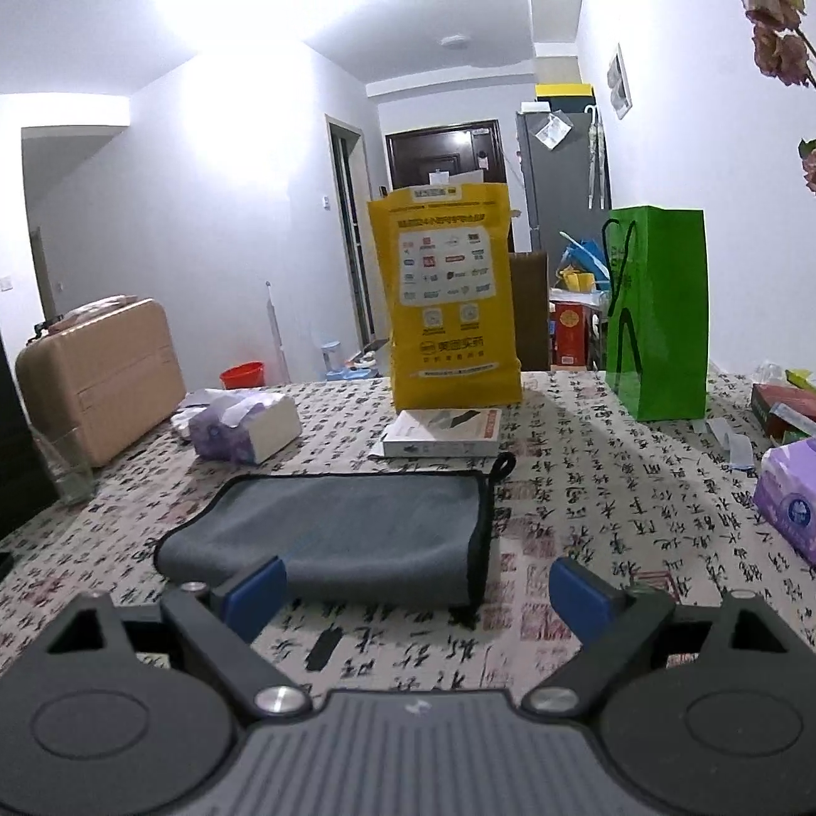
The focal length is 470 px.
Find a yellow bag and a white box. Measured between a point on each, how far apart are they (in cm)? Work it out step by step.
Yellow bag: pixel (440, 239), depth ≈ 50.8 cm
White box: pixel (450, 432), depth ≈ 53.1 cm
Gap in the image plane ≈ 22.7 cm
Depth gap = 53.1 − 50.8 = 2.3 cm
Total distance = √(gap in the image plane² + depth gap²) = √(22.7² + 2.3²) = 22.8 cm
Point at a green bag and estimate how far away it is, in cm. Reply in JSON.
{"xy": [656, 250], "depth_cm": 44.8}
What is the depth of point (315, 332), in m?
3.002
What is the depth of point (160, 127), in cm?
236.6
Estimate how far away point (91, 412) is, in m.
0.588
